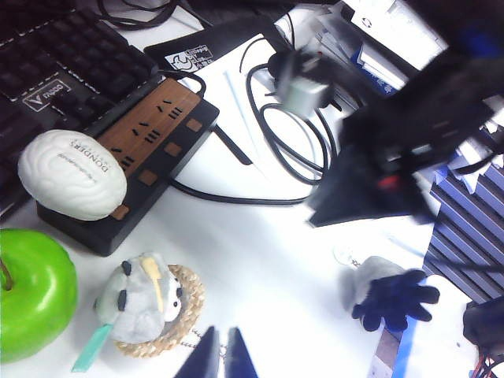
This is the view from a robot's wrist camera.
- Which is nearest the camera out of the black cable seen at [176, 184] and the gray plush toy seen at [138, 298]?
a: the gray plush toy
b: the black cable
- a: the gray plush toy
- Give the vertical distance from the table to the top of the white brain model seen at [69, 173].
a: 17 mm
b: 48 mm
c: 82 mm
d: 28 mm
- c: 82 mm
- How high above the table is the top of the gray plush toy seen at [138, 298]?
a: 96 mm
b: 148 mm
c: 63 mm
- c: 63 mm
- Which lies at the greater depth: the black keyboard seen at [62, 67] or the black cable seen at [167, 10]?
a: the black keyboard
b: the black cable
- b: the black cable
